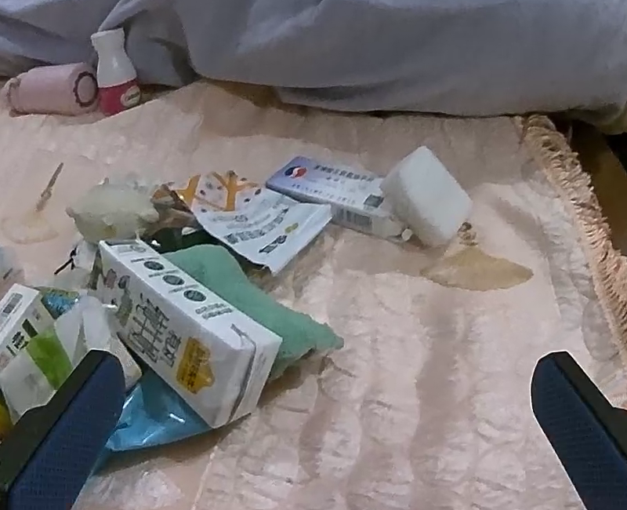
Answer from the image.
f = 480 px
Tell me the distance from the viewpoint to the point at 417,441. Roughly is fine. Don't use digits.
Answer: twenty-two centimetres
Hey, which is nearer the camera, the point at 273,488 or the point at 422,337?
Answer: the point at 273,488
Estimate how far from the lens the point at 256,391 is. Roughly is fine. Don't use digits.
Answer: twenty-four centimetres
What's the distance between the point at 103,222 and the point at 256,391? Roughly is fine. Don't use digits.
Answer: seventeen centimetres
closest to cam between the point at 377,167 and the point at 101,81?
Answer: the point at 377,167
